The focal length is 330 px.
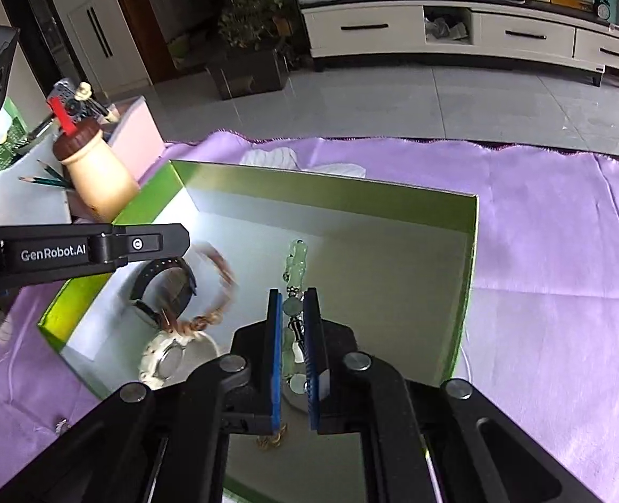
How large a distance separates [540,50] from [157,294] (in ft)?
6.100

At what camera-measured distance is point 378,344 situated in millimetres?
220

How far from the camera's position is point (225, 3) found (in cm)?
158.9

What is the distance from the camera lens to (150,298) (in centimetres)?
28.2

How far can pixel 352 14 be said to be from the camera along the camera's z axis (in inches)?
49.70

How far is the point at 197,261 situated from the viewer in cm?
30.0

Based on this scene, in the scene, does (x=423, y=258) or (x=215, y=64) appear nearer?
(x=423, y=258)

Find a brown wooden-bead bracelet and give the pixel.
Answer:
(214,289)

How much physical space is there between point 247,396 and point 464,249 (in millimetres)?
201

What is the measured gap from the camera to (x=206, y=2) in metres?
2.584

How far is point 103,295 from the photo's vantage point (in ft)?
0.830

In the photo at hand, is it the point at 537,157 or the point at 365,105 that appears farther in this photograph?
the point at 365,105

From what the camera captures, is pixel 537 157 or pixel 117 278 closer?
pixel 117 278

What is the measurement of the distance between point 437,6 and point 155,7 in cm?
233.9

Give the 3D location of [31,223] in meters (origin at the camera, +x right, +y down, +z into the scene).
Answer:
(-0.368, -0.026, 0.317)

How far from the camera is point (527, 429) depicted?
0.510ft

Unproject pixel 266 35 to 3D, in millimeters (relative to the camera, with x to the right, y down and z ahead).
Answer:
(-234, -1200, 1529)

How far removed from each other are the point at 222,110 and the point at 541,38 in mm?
1729
